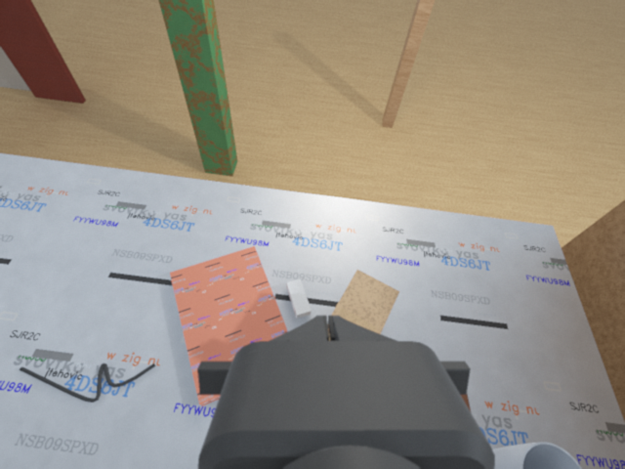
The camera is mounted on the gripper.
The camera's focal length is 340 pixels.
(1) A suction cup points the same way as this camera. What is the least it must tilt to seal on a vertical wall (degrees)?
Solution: 56
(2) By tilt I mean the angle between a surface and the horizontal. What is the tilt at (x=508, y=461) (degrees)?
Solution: 88
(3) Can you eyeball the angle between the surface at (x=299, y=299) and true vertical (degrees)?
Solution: 89
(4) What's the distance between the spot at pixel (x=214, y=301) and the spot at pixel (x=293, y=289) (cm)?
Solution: 13.4
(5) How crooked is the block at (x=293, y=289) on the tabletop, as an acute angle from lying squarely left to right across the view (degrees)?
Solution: 72
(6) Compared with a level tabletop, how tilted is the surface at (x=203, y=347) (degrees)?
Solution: 0
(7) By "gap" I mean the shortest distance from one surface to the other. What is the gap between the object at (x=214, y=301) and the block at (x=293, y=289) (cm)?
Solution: 2.3
